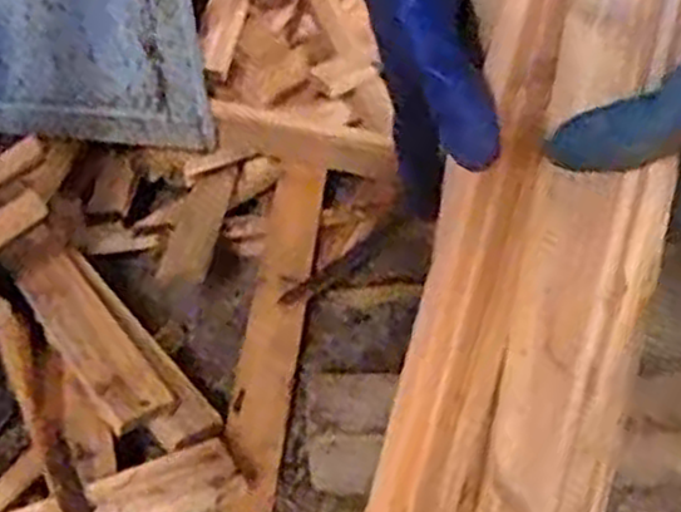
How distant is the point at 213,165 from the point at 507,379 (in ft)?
1.869

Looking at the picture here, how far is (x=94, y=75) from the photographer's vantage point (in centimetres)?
96.8

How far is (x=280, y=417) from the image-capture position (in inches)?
33.23

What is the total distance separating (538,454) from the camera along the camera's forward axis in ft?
1.661

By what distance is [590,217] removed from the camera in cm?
42.7

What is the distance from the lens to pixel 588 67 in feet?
1.312

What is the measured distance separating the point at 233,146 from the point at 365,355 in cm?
26.7

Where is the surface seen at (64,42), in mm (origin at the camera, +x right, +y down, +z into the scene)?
(-289, -223, 954)

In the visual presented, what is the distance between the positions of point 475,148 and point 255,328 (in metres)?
0.494

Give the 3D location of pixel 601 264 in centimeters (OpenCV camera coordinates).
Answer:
(11.7, 0.3, 43.3)

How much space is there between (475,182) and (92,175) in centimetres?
70.7

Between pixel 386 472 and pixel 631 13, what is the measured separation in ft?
0.930

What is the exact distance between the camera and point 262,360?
870mm

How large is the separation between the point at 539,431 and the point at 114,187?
67.4 centimetres

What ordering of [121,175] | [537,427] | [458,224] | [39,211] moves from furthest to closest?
[121,175] → [39,211] → [537,427] → [458,224]

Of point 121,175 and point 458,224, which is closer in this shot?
point 458,224

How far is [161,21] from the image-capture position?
0.901 m

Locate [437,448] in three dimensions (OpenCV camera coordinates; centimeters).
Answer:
(5.2, 10.4, 53.1)

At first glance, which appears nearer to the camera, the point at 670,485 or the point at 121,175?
the point at 670,485

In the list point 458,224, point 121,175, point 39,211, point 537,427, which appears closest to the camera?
point 458,224

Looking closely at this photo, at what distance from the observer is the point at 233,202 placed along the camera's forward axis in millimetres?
1039

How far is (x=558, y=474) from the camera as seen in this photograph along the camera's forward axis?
19.82 inches
